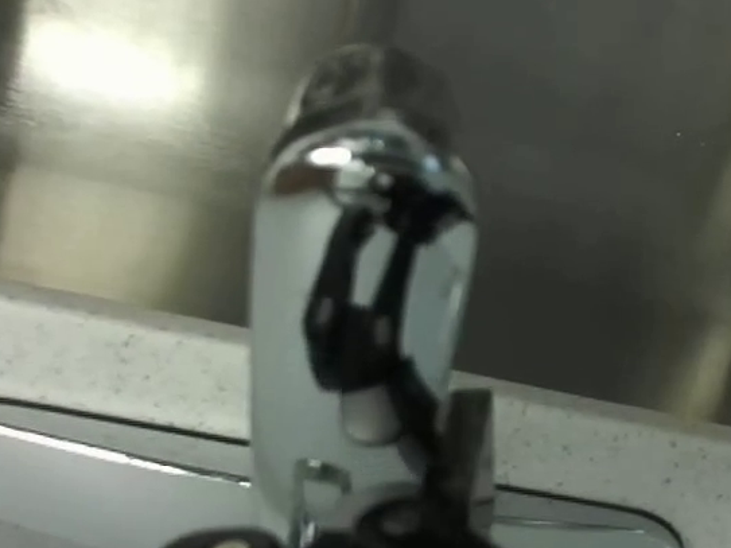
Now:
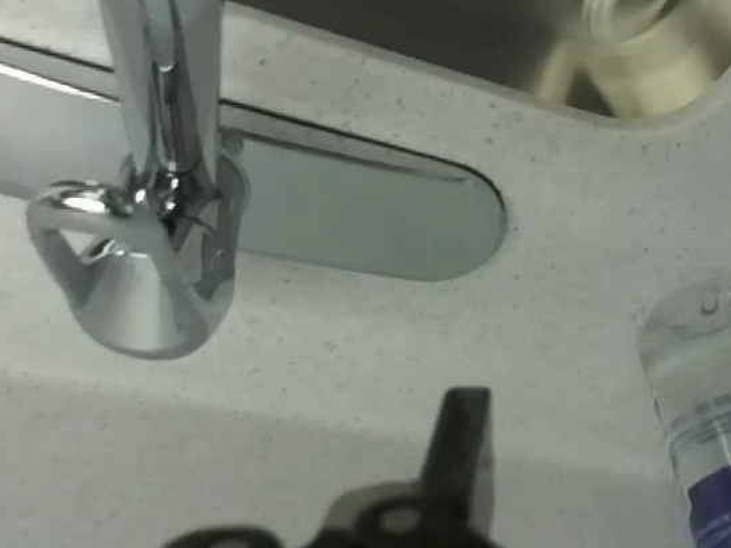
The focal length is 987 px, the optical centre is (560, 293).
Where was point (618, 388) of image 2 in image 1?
out of view
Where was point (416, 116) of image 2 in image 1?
[585, 462]
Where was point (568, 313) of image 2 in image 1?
out of view
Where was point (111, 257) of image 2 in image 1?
out of view
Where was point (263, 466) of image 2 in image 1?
out of view
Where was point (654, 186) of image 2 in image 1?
out of view
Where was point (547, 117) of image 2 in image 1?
out of view
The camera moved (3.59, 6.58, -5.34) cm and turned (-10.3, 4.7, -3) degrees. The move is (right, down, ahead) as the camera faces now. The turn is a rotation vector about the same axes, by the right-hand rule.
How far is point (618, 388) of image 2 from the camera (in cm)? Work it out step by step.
Match in image 1: out of view, so can't triangulate
Estimated depth: about 51.4 cm
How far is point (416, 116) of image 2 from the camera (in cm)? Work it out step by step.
Match in image 1: (585, 462)
Lens distortion: small
Corrected for the turn = (585, 462) rotated by (10.3, -4.7, 3) degrees = (500, 282)
Shift in y = 282 - 116 = 166 px
Pixels from centre = 282 - 293 = -11 px
Depth = (focal length * move down - pixels from centre * move ahead) / shift = (987 * 6.58 - (-11) * (-5.34)) / 166 = (6494.46 - 58.74) / 166 = 6435.72 / 166 = 38.8 cm
